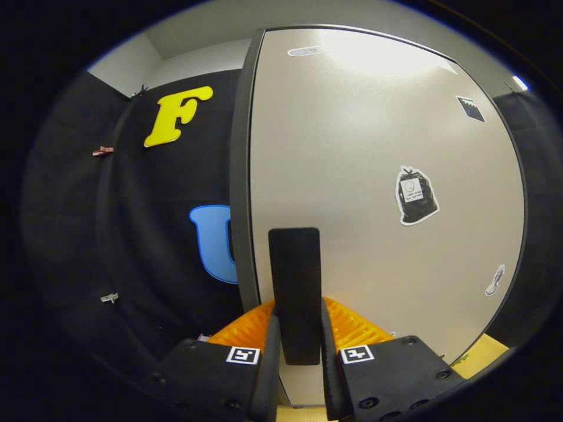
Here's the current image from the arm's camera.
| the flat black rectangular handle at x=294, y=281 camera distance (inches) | 4.0 |
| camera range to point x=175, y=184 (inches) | 24.7 |
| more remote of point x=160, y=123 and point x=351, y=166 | point x=160, y=123 |
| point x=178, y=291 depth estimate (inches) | 22.8 |
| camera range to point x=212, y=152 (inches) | 25.3 |
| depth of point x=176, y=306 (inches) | 22.5 |
